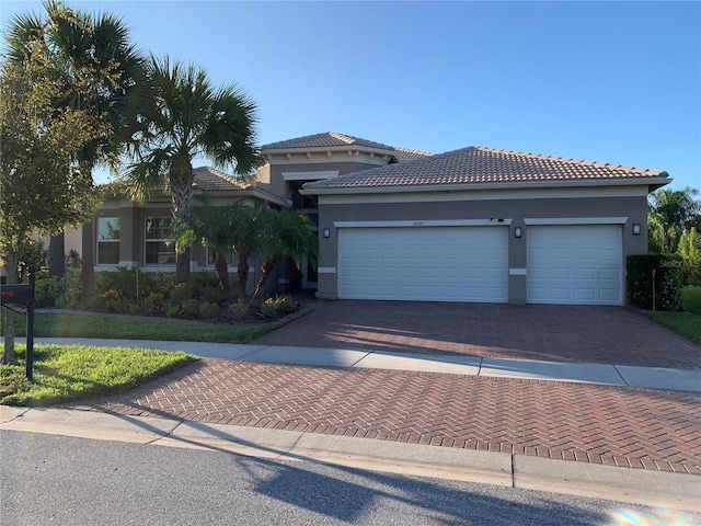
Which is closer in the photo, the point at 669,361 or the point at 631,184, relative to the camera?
the point at 669,361

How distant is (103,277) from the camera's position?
15055 millimetres

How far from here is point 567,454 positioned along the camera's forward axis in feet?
15.9

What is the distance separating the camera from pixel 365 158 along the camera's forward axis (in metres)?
21.2

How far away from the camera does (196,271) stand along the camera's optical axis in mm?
19062

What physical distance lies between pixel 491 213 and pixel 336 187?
4903mm

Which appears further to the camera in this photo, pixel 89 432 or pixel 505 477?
pixel 89 432

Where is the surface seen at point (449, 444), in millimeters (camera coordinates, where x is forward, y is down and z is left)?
(5109, 1798, -983)

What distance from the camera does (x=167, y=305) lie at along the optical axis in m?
13.7

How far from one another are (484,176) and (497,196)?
749mm

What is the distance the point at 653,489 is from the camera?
4211mm

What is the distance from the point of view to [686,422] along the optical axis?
5.67 m

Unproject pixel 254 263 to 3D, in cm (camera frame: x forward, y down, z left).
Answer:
(1839, 2, 342)

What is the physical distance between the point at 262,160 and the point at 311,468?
529 inches

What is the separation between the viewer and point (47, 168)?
24.8ft

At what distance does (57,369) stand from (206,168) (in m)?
15.8

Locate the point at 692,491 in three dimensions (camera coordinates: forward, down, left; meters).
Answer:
(4.17, 1.85, -2.77)

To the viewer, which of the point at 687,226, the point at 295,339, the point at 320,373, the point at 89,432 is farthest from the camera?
the point at 687,226

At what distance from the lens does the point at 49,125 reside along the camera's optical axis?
7820 mm

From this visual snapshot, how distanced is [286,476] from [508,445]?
218cm

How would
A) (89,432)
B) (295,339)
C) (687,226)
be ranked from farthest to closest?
1. (687,226)
2. (295,339)
3. (89,432)

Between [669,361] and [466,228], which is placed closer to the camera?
[669,361]

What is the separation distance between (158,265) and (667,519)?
18.7m
